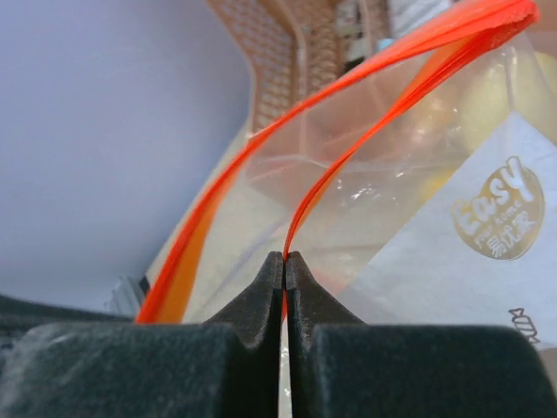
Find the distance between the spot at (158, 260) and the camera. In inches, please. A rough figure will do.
26 inches

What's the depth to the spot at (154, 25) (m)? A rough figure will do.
0.52 meters

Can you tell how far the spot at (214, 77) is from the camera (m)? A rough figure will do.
0.59 meters

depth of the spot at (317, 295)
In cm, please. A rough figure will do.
10 centimeters

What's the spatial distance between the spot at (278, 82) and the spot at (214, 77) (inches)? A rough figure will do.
5 inches

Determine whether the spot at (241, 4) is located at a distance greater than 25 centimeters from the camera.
Yes

